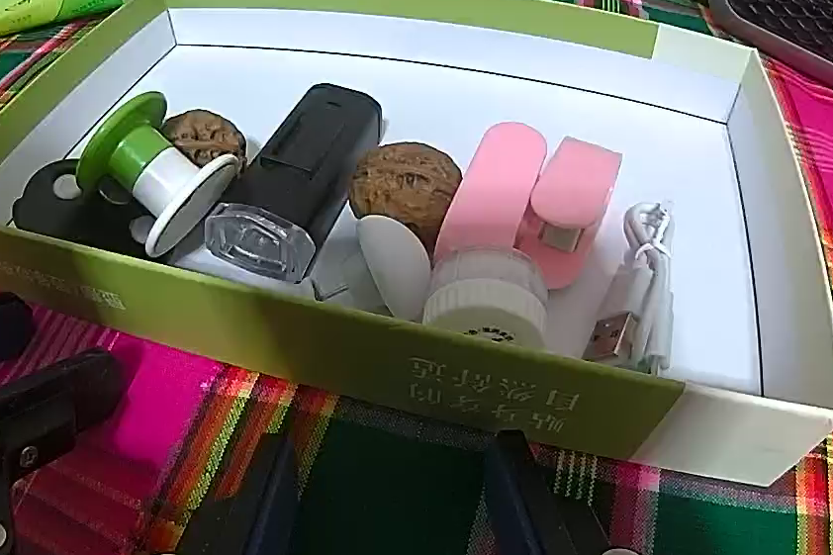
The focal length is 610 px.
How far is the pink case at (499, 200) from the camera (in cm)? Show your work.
Real size ≈ 1.8 cm
Opposite edges: (459, 186), (527, 210)
Size in the image = √((527 - 459)² + (210 - 186)²) = 72 px
Distance from the camera = focal length · real size / size in the image = 610 · 1.8 / 72 = 15.2 cm
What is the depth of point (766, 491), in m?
0.12
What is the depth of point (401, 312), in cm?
13.7
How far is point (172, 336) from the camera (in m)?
0.14
